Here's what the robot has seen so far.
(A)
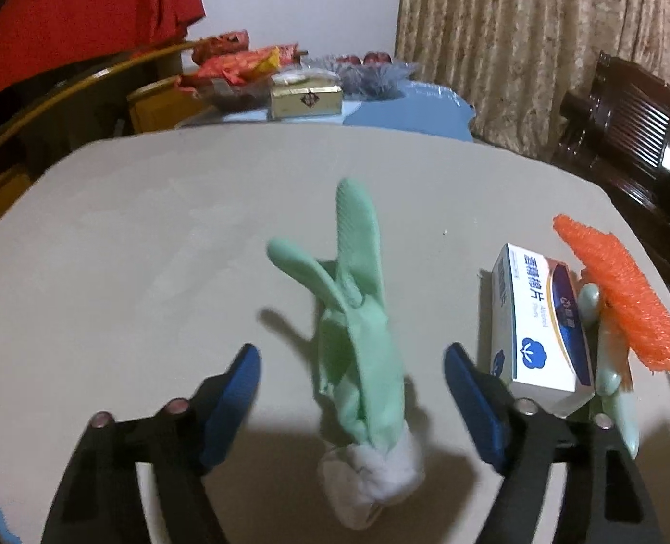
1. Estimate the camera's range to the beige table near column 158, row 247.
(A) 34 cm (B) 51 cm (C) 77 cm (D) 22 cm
D
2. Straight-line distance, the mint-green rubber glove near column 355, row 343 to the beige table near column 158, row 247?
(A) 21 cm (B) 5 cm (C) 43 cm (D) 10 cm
A
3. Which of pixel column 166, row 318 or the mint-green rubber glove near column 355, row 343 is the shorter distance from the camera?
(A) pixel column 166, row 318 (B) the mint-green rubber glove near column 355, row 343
B
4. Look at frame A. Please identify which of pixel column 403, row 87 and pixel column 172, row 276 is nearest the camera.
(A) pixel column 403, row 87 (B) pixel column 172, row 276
B
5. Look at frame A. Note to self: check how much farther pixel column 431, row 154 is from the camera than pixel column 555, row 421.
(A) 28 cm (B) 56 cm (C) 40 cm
A
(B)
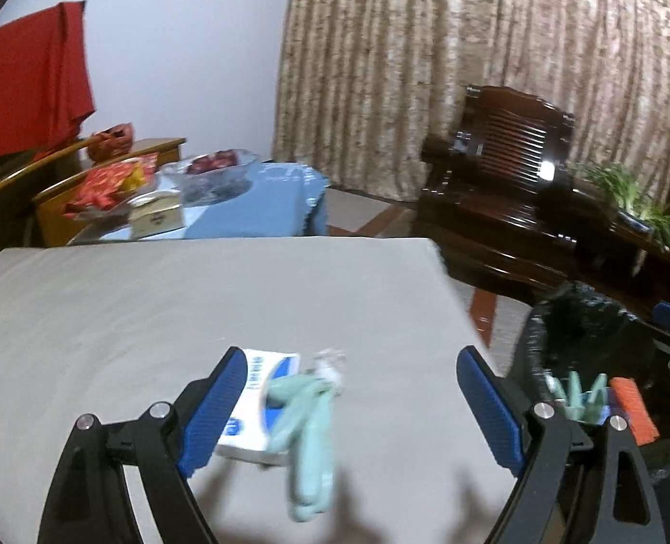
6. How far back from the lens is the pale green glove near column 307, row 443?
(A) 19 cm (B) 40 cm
A
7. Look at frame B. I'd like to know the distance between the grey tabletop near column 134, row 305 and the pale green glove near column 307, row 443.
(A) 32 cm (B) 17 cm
A
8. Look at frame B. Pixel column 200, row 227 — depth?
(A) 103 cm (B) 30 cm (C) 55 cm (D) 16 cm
C
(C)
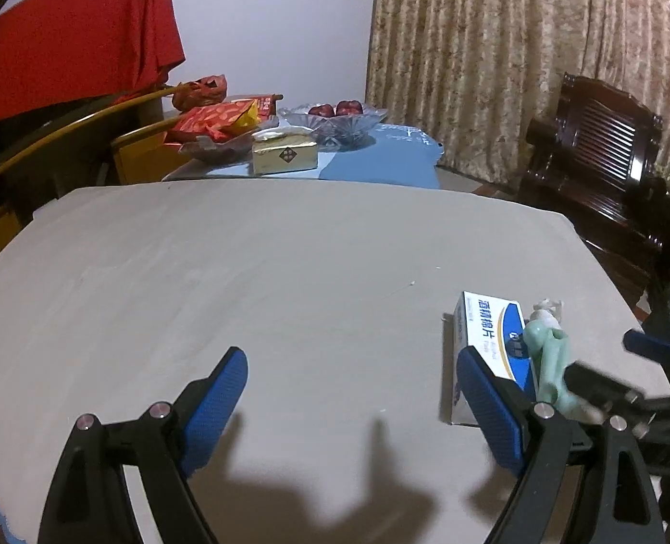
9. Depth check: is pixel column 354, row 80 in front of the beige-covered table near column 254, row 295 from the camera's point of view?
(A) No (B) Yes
A
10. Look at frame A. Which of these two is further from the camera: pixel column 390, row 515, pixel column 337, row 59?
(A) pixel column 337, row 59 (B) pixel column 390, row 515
A
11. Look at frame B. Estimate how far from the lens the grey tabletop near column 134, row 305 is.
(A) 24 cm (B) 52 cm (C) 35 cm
C
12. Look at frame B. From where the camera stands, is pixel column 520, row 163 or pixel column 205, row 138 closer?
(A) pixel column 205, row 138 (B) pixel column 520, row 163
B
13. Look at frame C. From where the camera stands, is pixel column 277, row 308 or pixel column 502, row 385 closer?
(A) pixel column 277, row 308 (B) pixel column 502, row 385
B
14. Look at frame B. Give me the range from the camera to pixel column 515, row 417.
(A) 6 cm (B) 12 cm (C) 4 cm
A
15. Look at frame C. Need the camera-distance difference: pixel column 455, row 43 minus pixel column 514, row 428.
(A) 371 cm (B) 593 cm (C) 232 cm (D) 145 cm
D
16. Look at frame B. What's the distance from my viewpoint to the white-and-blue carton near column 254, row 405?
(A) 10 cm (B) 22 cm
B
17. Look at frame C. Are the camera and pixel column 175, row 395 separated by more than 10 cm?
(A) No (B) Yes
B
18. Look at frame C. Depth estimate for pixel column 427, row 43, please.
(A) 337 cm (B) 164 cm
B
